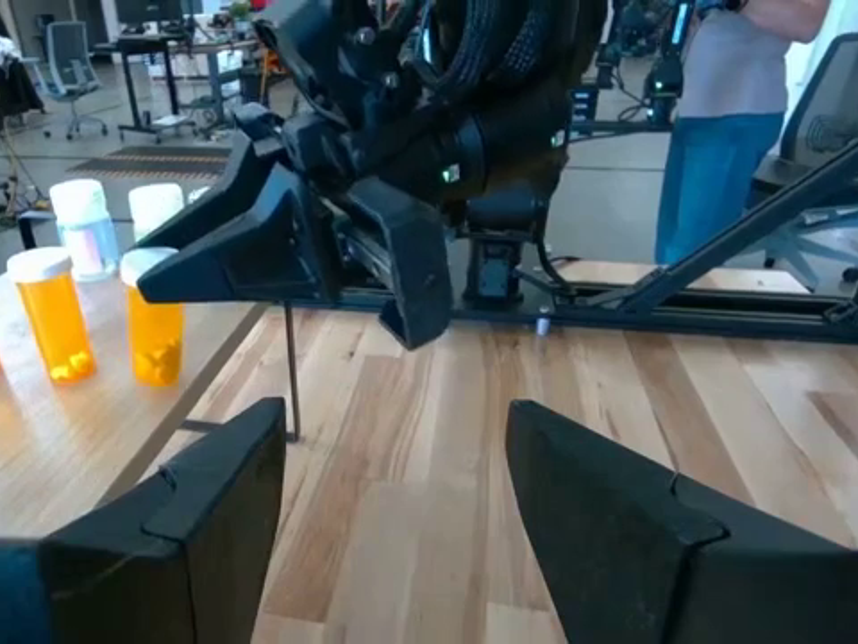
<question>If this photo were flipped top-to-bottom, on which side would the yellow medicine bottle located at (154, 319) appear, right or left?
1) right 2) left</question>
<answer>2</answer>
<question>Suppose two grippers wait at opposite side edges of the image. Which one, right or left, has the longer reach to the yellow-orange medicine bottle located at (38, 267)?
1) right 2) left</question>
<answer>1</answer>
